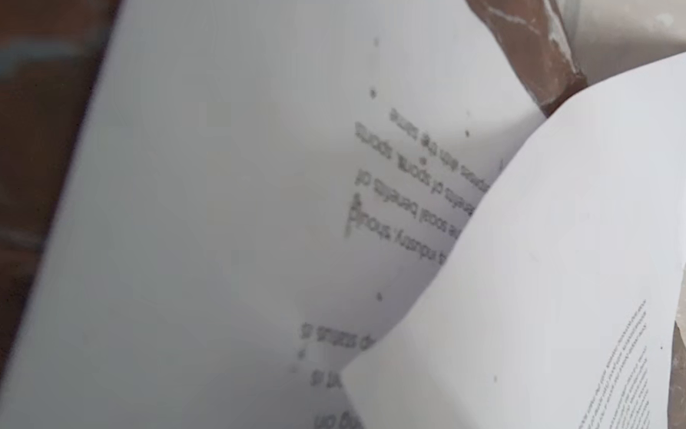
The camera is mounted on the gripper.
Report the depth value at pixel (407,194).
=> 101 millimetres
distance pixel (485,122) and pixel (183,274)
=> 76 millimetres
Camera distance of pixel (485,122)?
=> 119 millimetres
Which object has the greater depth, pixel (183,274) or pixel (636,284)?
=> Pixel (636,284)
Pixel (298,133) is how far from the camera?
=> 83 millimetres
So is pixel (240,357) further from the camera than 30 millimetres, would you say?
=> Yes
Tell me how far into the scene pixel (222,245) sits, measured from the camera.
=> 75 millimetres
